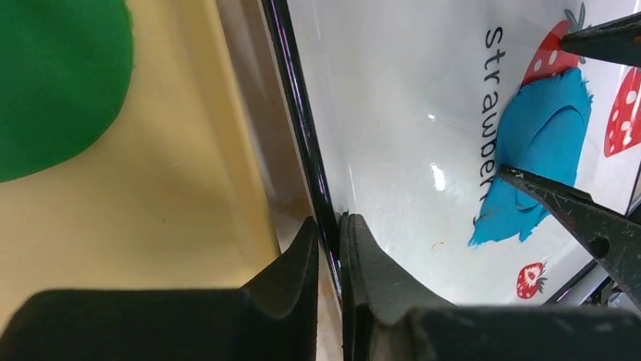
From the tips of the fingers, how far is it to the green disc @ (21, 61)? Approx. 10.3 cm.
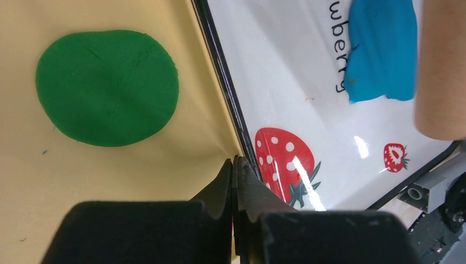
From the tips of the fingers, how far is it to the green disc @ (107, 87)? Approx. 8.3 cm.
